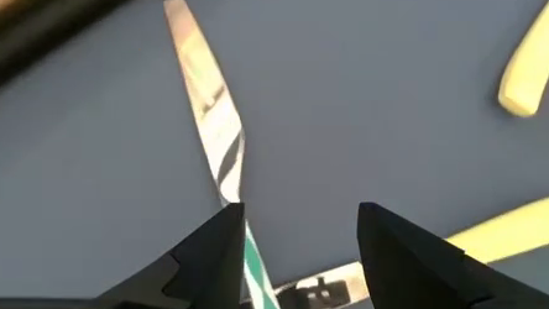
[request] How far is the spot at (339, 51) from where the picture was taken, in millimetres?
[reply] That's 196 millimetres.
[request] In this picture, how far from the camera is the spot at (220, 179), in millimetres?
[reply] Roughly 173 millimetres from the viewpoint.
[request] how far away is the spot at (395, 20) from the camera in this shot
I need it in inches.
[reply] Maybe 8.1 inches.
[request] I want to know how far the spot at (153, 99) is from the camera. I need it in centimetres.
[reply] Maybe 17.5 centimetres.
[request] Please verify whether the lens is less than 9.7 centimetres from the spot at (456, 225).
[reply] No.
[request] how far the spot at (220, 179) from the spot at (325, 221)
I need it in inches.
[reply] Just about 2.0 inches.
